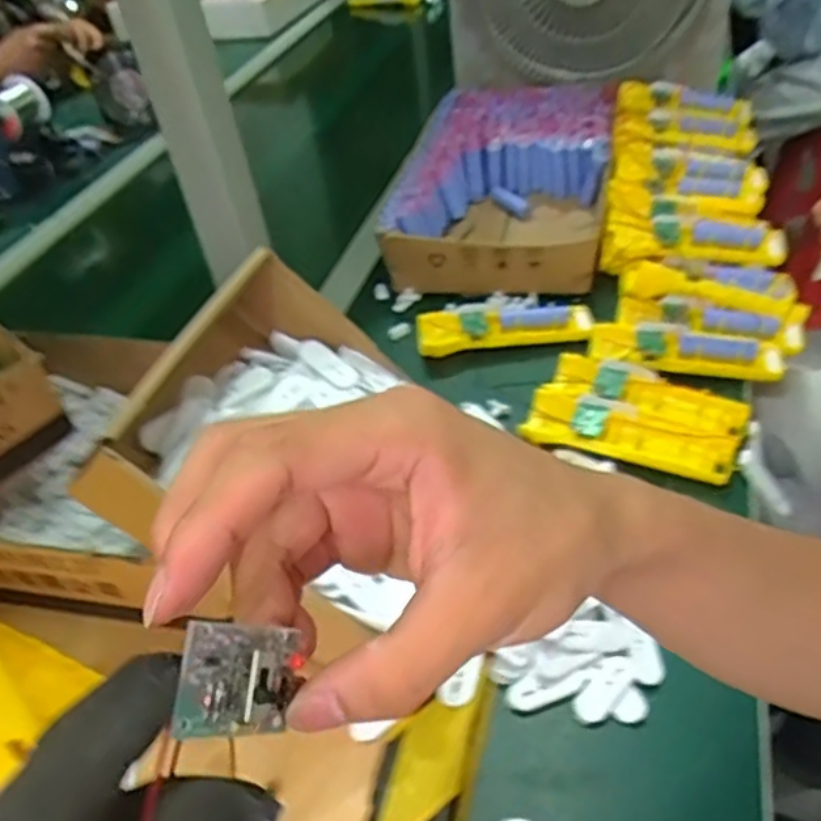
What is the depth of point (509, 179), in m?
0.869
